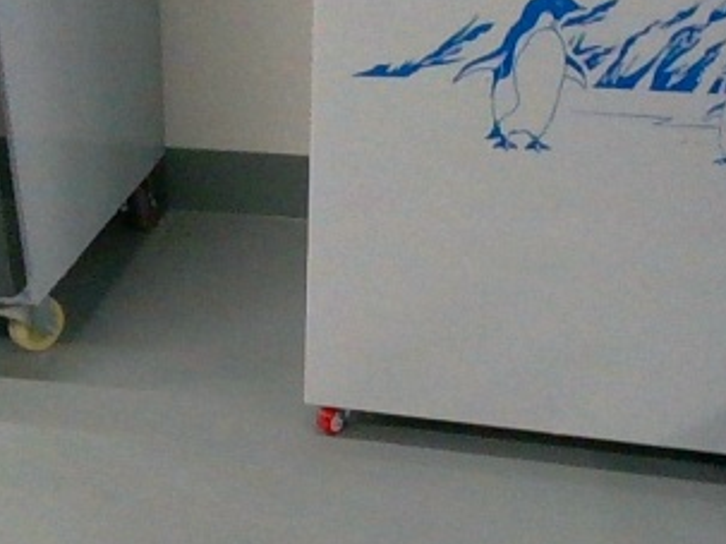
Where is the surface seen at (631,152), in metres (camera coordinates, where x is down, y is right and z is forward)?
(-0.093, 0.212, 0.797)

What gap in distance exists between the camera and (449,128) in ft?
2.652

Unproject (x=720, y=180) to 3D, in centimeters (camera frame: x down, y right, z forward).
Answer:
(-7.0, 28.3, 79.9)

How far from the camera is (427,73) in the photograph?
79.1cm

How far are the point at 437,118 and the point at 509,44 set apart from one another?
0.080m

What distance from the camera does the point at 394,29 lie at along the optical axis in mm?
781

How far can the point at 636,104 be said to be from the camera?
2.559ft

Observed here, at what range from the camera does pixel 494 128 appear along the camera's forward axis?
803mm

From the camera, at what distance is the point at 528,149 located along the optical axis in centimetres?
80.7

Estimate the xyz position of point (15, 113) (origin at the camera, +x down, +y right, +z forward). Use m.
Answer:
(-0.146, -0.322, 0.883)

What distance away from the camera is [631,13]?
2.466 feet

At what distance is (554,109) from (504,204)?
8.9cm

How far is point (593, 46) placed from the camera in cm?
76.5

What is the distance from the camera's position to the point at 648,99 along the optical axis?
778 millimetres
